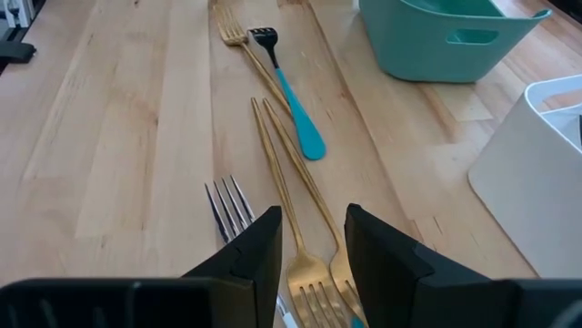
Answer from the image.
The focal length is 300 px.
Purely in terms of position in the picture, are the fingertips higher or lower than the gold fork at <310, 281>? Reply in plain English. The fingertips are higher in the picture.
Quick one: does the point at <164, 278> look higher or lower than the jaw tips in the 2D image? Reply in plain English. In the 2D image, the point at <164, 278> appears lower than the jaw tips.
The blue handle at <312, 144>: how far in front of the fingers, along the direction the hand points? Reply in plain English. The approach depth from the fingertips to the blue handle at <312, 144> is about 14.5 cm.
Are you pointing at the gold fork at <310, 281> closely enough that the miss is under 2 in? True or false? false
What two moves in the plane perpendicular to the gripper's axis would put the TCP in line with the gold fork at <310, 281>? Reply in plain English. To line the gripper up with the gold fork at <310, 281> in its own frame, it should move 0.3 cm to the right and 7.7 cm down.
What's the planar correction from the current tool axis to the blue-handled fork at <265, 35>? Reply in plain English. In the end effector's frame, pointing the fingers straight at the blue-handled fork at <265, 35> calls for a shift of 3.6 cm to the left and 7.5 cm up.
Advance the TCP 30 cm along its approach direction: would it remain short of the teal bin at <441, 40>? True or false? false
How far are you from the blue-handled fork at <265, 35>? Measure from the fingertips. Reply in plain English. From the fingertips, the distance to the blue-handled fork at <265, 35> comes to 26.2 cm.
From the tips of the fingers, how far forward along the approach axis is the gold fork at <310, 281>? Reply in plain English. Ignoring sideways offset, the gold fork at <310, 281> is ahead of the fingertips along the approach axis by 5.1 cm.
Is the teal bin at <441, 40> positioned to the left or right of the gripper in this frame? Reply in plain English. To line up with the teal bin at <441, 40>, the gripper must shift right.
